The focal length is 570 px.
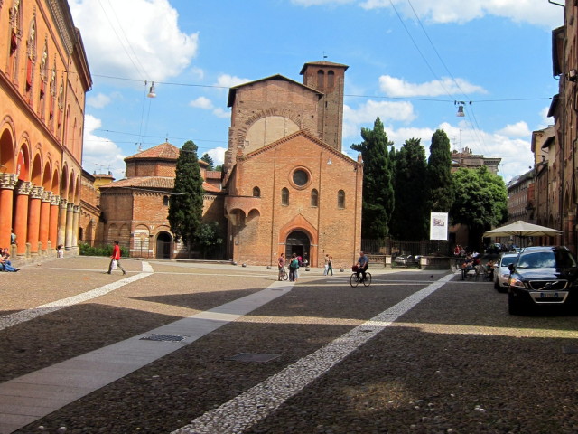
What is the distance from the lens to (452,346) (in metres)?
9.01

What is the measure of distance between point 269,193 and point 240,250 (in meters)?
5.45

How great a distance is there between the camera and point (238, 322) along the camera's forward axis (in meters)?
12.3

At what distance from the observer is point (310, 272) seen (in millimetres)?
40875

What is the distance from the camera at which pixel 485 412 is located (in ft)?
17.6

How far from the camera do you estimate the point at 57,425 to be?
4977 millimetres

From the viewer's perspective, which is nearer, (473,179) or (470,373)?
(470,373)

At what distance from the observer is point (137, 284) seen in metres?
20.2

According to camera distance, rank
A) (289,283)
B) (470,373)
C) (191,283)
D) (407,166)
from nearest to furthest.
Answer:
(470,373)
(191,283)
(289,283)
(407,166)

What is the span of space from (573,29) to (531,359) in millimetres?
26352

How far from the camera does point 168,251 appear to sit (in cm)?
5588

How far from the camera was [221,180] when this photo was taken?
6894 cm

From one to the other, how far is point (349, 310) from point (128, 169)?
5384 centimetres

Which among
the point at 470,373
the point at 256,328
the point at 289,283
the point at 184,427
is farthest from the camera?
the point at 289,283

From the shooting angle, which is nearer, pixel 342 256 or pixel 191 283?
pixel 191 283

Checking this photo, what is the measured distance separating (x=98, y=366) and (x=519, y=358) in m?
5.73

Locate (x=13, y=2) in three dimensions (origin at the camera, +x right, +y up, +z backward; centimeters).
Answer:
(-983, 767, -2038)

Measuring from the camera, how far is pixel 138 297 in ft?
52.2

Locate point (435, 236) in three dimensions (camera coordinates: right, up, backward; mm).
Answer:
(11333, -1499, -44000)

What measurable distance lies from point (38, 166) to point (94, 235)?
29951mm

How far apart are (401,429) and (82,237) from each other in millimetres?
54387

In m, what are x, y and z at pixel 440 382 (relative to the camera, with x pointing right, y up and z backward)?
(1.74, -1.90, -6.55)
